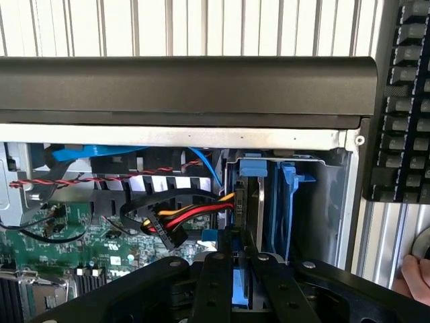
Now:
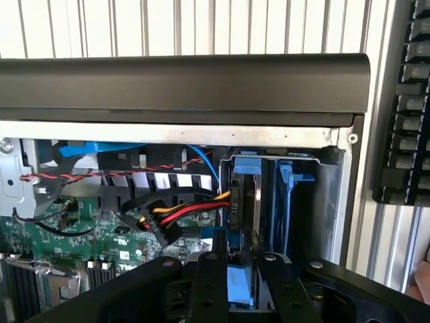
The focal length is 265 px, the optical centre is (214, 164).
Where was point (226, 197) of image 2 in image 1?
[230, 198]
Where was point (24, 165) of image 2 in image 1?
[9, 169]
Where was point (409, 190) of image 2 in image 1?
[397, 187]
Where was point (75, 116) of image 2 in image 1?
[74, 118]
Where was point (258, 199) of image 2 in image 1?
[261, 200]
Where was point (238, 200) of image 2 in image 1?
[243, 201]
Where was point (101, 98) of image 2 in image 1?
[103, 100]
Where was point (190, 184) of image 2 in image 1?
[188, 186]
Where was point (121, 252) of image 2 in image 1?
[112, 258]
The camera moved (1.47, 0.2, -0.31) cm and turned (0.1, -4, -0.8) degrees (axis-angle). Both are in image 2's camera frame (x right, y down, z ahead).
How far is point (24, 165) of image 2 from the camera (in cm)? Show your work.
In image 1: (9, 169)
Lens distortion: small
Corrected for the turn = (9, 169) rotated by (-0.1, 4, 0.8) degrees = (37, 167)
Parallax in x = 37 - 24 = 13 px
Pixels from centre = 37 - 214 = -177 px
Depth = (focal length * move right - pixels from centre * move ahead) / parallax = (265 * 1.47 - (-177) * (-0.31)) / 13 = (389.55 - 54.87) / 13 = 334.68 / 13 = 25.7 cm
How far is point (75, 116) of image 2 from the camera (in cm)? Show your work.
In image 1: (74, 118)
Lens distortion: small
Corrected for the turn = (74, 118) rotated by (-0.1, 4, 0.8) degrees = (98, 118)
Parallax in x = 98 - 75 = 23 px
Pixels from centre = 98 - 214 = -116 px
Depth = (focal length * move right - pixels from centre * move ahead) / parallax = (265 * 1.47 - (-116) * (-0.31)) / 23 = (389.55 - 35.96) / 23 = 353.59 / 23 = 15.4 cm
